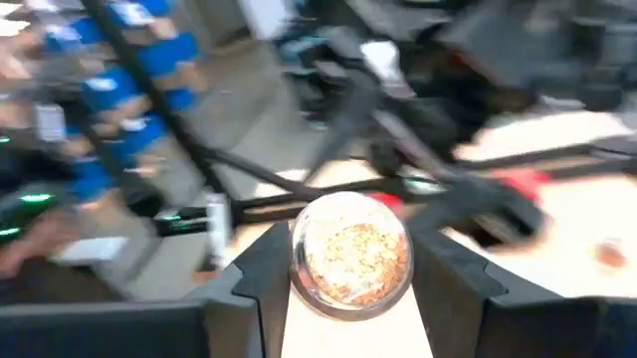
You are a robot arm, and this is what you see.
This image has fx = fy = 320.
[INFO] the small round jar distance from viewpoint (centimeters): 8
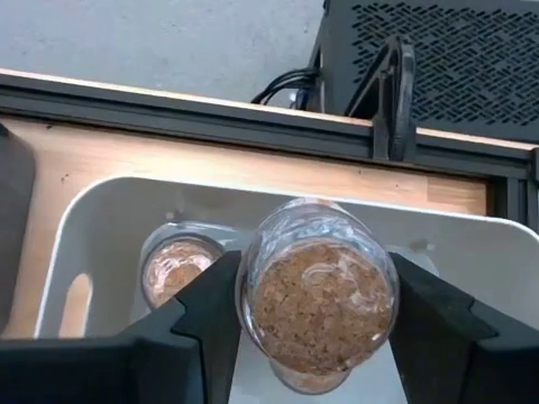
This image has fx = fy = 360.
[INFO] the light grey bin distance from viewpoint (centimeters): 17
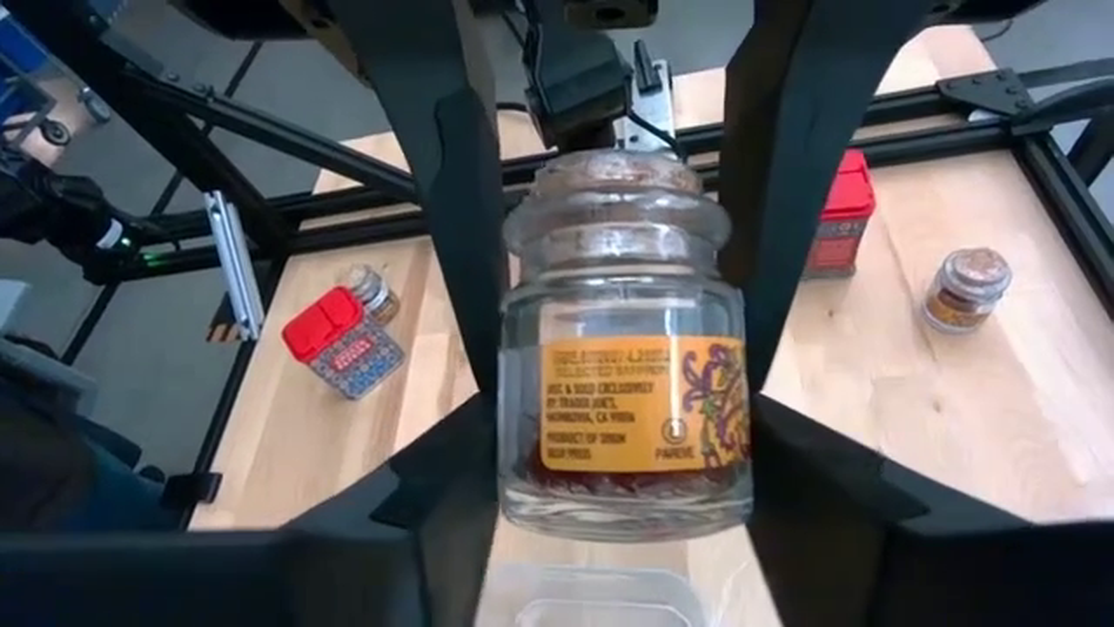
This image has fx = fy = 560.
[INFO] the small round spice jar at <972, 276> distance from viewpoint (centimeters): 37
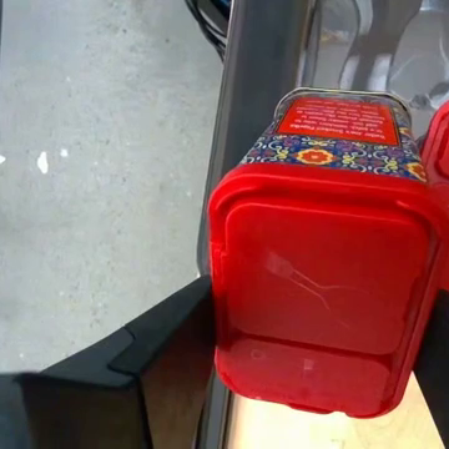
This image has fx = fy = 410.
[INFO] the red lid at <328, 235> distance from viewpoint (centimeters): 8
